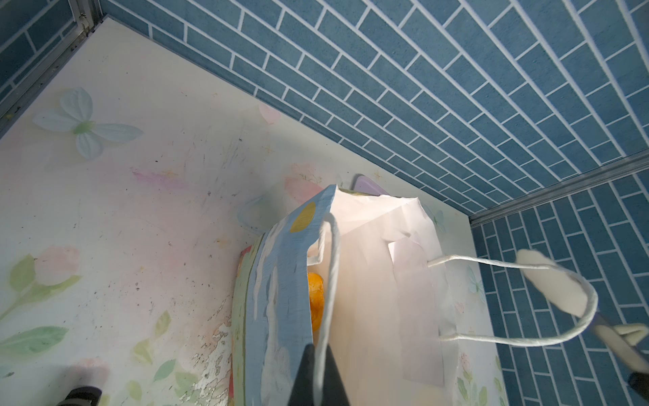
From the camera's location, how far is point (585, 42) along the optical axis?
1.306 ft

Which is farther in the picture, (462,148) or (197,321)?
(462,148)

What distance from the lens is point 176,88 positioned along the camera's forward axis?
0.448 metres

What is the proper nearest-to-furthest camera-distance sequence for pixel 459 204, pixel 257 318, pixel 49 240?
1. pixel 257 318
2. pixel 49 240
3. pixel 459 204

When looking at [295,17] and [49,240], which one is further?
[295,17]

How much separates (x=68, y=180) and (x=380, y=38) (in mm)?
540

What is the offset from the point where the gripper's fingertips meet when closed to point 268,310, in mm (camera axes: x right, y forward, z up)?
(-33, 68, -8)

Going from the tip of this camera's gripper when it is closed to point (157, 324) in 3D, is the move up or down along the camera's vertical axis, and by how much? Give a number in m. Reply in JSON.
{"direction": "down", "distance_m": 0.080}

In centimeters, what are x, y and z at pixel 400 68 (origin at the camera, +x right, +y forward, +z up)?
(16.9, 45.9, 28.9)

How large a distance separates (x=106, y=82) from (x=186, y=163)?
0.595ft

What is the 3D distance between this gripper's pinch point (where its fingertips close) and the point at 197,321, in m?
0.308

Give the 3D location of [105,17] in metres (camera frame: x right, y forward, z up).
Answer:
(-0.395, 0.430, 0.361)

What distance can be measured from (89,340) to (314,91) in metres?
0.546

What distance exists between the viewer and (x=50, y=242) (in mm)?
288

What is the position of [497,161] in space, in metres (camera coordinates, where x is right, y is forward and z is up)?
(0.518, 0.650, 0.162)

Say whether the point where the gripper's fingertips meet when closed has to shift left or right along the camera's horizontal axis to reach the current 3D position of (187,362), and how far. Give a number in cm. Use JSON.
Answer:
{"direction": "left", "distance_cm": 17.7}

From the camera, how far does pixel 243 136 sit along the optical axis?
484 mm

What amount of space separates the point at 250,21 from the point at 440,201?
0.737 metres

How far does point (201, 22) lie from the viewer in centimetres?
42.6

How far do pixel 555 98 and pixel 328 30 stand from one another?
1.634 ft

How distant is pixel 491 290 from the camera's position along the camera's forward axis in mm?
806

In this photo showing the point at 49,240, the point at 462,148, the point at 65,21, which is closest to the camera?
the point at 49,240

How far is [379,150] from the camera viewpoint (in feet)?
2.142

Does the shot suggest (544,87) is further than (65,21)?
Yes

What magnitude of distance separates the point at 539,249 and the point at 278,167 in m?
0.847

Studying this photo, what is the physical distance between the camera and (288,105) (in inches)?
21.61

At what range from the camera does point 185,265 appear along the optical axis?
351mm
